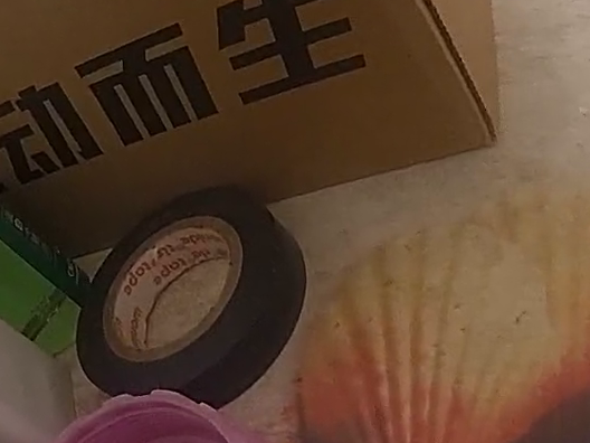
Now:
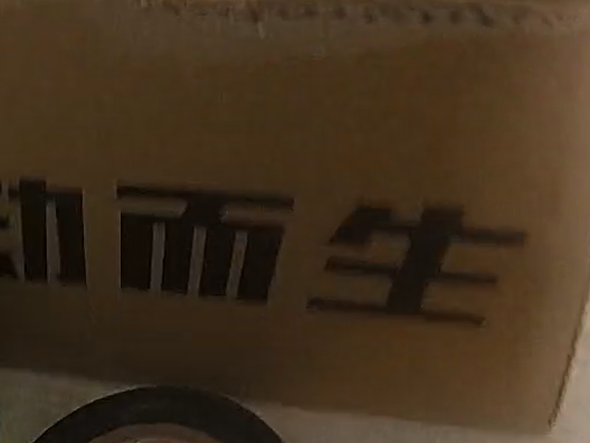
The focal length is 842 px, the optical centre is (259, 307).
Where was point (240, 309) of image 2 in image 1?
[205, 124]
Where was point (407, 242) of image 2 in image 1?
[267, 21]
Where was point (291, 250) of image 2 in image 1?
[203, 63]
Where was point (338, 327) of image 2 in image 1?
[275, 110]
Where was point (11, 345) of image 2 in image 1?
[85, 227]
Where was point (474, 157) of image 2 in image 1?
out of view
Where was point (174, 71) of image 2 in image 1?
out of view
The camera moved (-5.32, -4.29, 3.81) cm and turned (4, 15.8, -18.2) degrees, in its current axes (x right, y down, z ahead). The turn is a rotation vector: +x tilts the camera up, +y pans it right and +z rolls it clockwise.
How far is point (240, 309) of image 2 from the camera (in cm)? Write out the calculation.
Match in image 1: (205, 124)
Lens distortion: small
Corrected for the turn = (205, 124) rotated by (-4, -15.8, 18.2) degrees = (22, 131)
Shift in x = 22 - 240 = -218 px
Pixels from centre = 22 - 259 = -237 px
Depth = (focal length * move right - pixels from centre * move ahead) / shift = (842 * (-5.32) - (-237) * 3.81) / (-218) = (-4479.44 - (-902.97)) / (-218) = -3576.47 / (-218) = 16.4 cm
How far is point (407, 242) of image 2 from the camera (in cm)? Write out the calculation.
Match in image 1: (267, 21)
Lens distortion: too large to triangulate
Depth: about 13.9 cm
